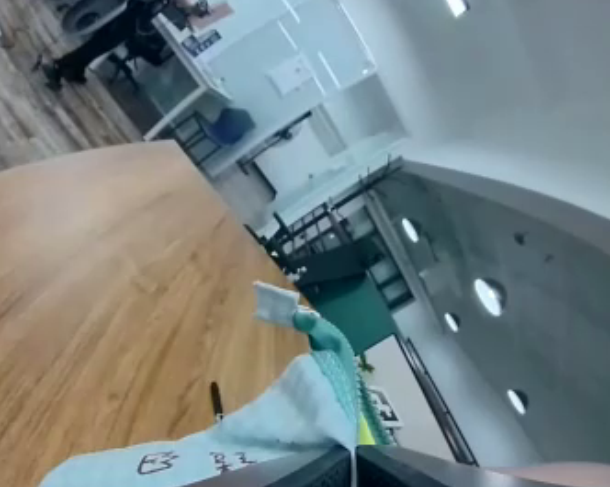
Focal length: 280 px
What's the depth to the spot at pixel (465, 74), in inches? 131.9in
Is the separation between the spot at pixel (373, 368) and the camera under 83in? yes
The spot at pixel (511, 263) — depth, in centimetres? 401.6cm
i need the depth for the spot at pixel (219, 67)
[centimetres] 319.4cm
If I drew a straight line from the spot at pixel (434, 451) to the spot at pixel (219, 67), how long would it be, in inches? 157.3in
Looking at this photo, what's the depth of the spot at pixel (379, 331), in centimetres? 127.0cm
